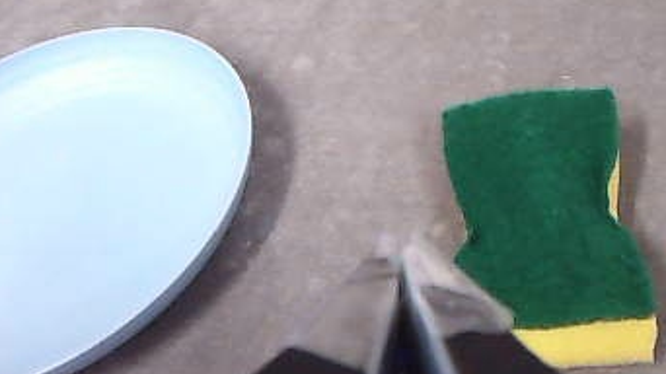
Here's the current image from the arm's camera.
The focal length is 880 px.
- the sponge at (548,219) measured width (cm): 5.8
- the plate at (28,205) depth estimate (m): 0.406
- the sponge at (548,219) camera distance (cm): 30.2
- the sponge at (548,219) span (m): 0.103
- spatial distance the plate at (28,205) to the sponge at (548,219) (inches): 9.7
